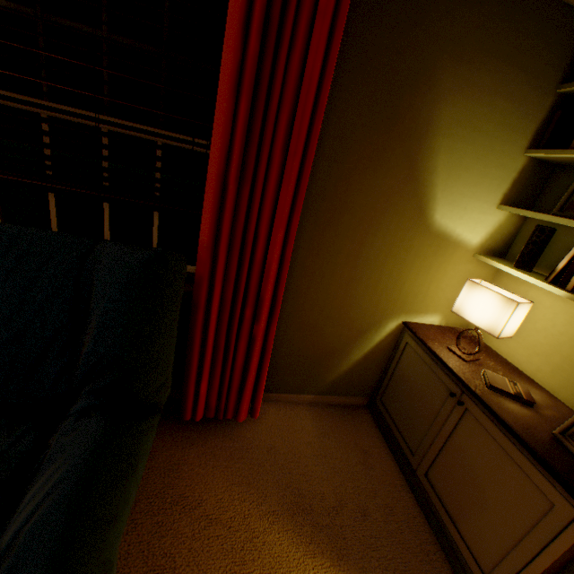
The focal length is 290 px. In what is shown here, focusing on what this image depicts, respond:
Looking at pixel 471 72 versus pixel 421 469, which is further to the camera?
pixel 421 469

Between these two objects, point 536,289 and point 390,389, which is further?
point 390,389

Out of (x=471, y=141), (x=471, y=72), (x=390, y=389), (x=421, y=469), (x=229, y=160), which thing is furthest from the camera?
(x=390, y=389)

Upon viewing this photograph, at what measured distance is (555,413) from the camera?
4.50 feet

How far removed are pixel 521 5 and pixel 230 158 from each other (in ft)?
4.88

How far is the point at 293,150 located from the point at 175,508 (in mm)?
1710

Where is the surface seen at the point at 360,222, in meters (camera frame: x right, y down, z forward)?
(0.41, -0.36, 1.60)

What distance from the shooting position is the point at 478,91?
141cm

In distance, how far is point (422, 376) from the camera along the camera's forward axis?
175cm

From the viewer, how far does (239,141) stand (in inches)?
45.1

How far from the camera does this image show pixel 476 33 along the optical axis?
4.29 ft

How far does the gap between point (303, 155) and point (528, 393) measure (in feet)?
5.22

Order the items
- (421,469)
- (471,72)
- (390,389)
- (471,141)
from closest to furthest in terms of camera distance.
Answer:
(471,72) < (471,141) < (421,469) < (390,389)

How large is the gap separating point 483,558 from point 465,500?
0.66ft

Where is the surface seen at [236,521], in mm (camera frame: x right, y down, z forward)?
(-239, 1104, 1352)

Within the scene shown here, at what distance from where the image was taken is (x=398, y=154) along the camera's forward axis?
4.85 feet

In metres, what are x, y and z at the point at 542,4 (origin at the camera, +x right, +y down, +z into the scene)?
(1.16, -1.28, 1.30)

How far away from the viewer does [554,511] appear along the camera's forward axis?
1.03 meters

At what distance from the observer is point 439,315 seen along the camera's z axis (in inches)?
78.3

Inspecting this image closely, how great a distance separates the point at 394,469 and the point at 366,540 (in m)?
0.49

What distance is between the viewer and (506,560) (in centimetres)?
116

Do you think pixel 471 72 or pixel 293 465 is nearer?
pixel 471 72

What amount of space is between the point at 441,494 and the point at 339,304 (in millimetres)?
1133
